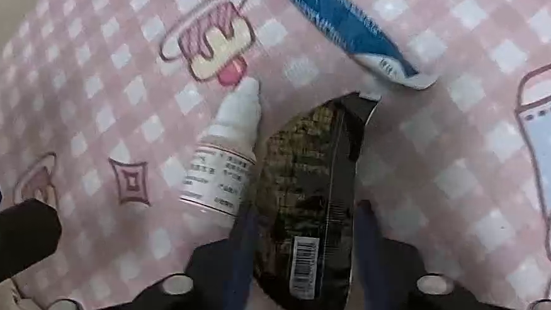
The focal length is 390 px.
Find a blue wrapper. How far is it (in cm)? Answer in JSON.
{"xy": [335, 9], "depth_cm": 15.2}
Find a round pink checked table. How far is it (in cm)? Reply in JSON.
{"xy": [493, 28], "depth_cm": 14.4}
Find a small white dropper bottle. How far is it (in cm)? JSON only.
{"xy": [222, 160], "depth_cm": 13.6}
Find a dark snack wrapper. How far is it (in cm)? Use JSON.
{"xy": [303, 192], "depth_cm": 12.4}
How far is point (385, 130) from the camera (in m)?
0.15
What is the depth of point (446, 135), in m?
0.14
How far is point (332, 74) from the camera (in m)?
0.16
